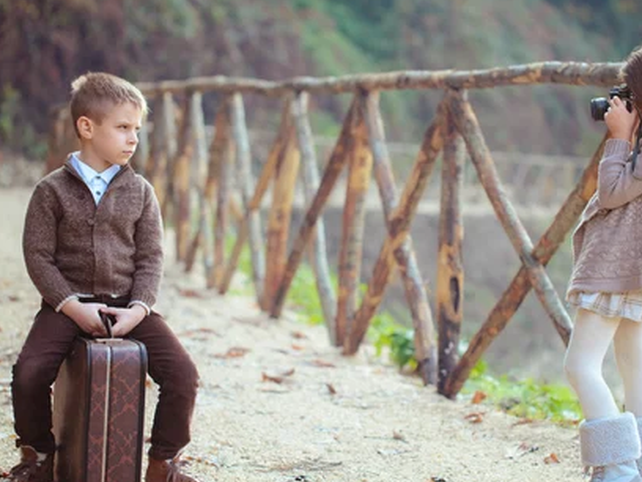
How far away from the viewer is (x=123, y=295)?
3360 mm

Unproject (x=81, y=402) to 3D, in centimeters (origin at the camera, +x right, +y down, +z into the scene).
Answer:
(-69, 47, 310)

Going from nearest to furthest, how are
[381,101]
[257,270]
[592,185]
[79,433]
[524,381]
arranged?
1. [79,433]
2. [592,185]
3. [524,381]
4. [257,270]
5. [381,101]

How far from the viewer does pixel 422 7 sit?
88.2 ft

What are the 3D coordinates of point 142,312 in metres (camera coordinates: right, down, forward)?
(-0.55, 0.22, 3.28)

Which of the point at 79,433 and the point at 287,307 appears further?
the point at 287,307

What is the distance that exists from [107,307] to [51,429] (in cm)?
42

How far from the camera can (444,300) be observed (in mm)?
5147

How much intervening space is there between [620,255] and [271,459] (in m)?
1.55

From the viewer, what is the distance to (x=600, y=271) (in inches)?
125

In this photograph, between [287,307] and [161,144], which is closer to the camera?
[287,307]

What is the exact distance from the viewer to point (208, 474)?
3706 mm

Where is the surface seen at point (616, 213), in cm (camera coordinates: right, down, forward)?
(89, -8, 318)

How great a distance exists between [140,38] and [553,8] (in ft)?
47.4

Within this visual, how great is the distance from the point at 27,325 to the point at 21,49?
13.4 metres

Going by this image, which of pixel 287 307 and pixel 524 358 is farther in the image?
pixel 524 358

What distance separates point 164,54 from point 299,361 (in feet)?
51.0

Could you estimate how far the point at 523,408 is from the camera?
196 inches

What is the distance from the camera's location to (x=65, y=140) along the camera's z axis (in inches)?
460

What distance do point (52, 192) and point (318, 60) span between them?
20.5 m

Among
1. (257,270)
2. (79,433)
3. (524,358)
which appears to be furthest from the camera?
(524,358)

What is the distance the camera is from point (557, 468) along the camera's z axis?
3.88m

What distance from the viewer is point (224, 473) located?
3739mm
